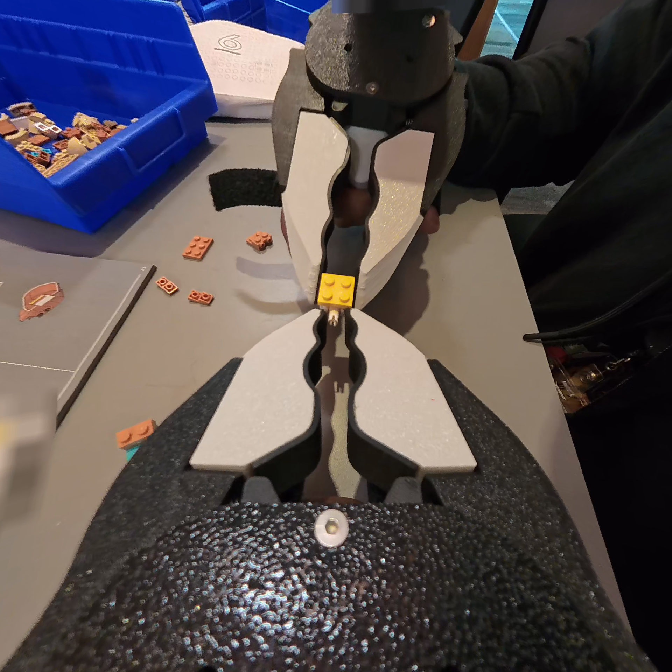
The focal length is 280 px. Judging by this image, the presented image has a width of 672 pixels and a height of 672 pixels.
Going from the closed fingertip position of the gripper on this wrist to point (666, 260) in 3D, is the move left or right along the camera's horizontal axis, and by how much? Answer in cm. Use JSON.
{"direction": "right", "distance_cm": 18.4}

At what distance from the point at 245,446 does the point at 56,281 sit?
24.9cm

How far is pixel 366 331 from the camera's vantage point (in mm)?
108

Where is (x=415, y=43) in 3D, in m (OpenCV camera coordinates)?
(0.038, -0.139, 0.134)

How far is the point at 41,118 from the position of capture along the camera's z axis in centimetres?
31.9

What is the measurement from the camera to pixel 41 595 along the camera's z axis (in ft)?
0.409

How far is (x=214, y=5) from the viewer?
40.4cm

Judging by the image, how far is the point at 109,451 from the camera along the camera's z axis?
15.6cm

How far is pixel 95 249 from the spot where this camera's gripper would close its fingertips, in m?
0.229

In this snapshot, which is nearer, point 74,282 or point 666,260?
point 666,260

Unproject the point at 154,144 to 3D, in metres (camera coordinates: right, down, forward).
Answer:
(-0.163, -0.172, 0.253)

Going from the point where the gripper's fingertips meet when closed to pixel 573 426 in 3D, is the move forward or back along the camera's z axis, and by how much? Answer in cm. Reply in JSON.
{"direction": "forward", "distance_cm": 4.4}

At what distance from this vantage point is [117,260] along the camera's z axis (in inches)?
8.88

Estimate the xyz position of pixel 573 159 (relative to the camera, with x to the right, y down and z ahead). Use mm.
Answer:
(238, -177, 282)

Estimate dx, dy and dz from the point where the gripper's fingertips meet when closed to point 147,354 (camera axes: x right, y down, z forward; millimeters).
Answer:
(-124, 23, 44)

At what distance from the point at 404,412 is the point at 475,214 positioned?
0.270 m

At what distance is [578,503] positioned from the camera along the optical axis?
149 mm

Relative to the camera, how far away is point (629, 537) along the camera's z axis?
14.8 centimetres

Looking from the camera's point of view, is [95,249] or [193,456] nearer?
[193,456]

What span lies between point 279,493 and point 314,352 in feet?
0.144

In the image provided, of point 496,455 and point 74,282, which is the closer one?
point 496,455

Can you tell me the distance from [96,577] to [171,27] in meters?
0.410

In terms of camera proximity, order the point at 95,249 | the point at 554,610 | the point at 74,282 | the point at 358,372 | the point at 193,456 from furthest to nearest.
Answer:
the point at 95,249
the point at 74,282
the point at 358,372
the point at 193,456
the point at 554,610

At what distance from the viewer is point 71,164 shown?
206mm

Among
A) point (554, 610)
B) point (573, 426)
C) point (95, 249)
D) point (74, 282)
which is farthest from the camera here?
point (95, 249)

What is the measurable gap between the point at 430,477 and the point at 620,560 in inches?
6.96

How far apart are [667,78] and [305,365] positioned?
30.7cm
